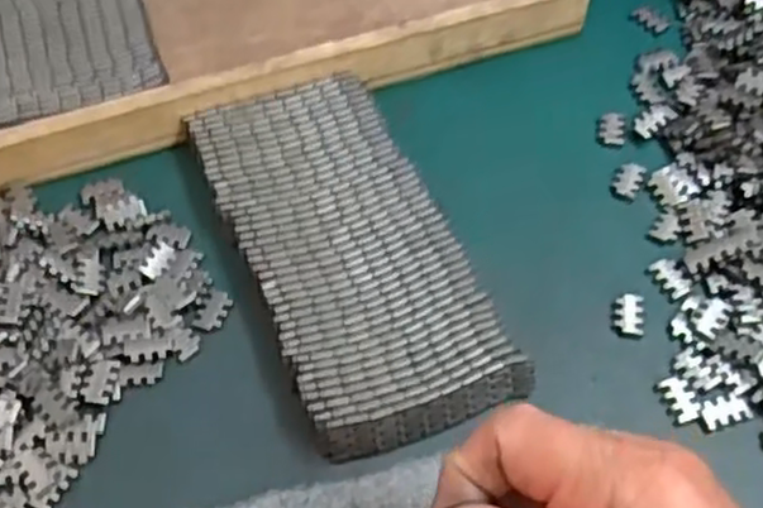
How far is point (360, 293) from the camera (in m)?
0.397
